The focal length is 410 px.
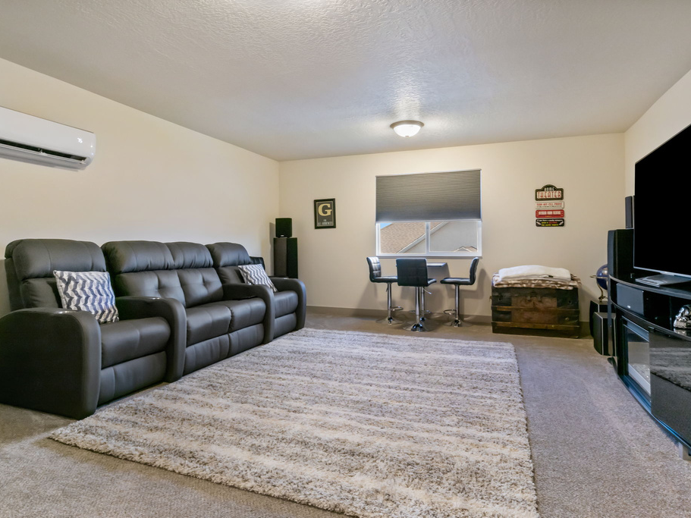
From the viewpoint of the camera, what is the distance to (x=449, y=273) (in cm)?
569

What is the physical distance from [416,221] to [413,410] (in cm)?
371

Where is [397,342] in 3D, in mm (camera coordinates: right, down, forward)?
(539, 859, 4252)

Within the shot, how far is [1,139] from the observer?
2.85m

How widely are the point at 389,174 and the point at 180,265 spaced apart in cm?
323

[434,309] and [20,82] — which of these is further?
[434,309]

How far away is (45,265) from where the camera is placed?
2.84 meters

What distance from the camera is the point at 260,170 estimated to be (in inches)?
242

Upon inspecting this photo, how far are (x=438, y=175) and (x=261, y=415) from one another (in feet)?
14.2

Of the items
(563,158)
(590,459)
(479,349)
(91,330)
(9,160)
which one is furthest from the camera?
(563,158)

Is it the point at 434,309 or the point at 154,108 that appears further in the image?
the point at 434,309

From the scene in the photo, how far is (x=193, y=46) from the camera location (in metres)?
2.78

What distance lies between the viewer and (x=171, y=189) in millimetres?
4506

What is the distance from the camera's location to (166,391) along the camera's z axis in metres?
2.76

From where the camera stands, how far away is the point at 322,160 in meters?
6.32

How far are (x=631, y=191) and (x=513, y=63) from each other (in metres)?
2.69

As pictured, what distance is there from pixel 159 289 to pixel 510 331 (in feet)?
12.5

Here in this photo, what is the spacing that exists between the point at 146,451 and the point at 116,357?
2.66 ft

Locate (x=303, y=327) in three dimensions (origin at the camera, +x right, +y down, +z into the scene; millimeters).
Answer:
(-505, 810, 4897)

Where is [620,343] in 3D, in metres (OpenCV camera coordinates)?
(2.00, 0.61, 3.02)

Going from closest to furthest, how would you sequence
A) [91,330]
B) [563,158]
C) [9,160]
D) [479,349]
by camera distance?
[91,330], [9,160], [479,349], [563,158]

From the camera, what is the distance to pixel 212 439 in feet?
6.77

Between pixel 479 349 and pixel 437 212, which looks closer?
pixel 479 349
